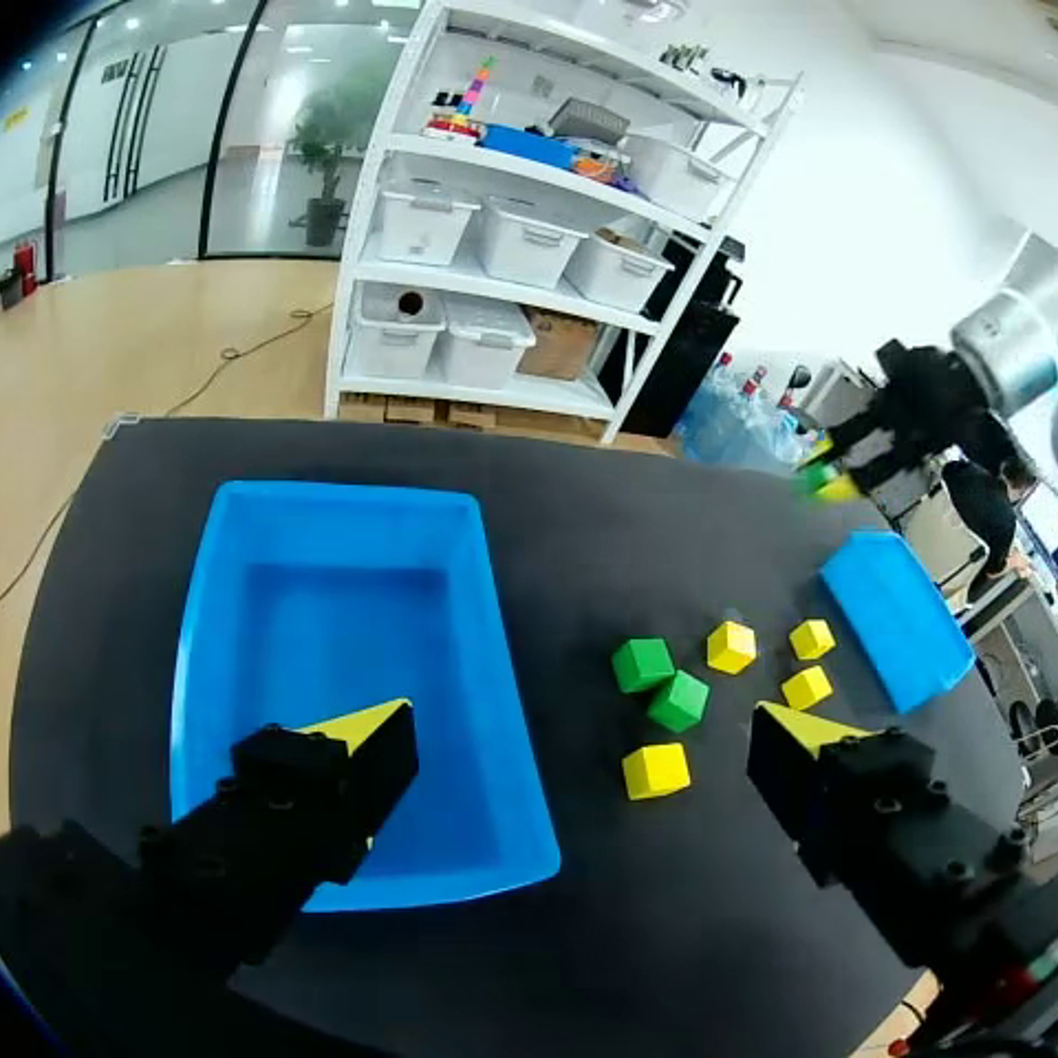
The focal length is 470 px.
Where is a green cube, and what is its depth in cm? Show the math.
Position in the image: (640, 662)
Edge pixels: (616, 673), (668, 653)
Apparent size = √((668 − 616)² + (673 − 653)²) = 56 px
Physical size ≈ 4.0 cm
Depth = focal length × physical size / apparent size = 470 × 4.0 / 56 = 33.6 cm
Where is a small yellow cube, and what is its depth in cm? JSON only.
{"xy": [807, 688], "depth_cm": 35.9}
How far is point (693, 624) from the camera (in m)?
0.395
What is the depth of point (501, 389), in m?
1.568
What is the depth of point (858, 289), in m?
2.127
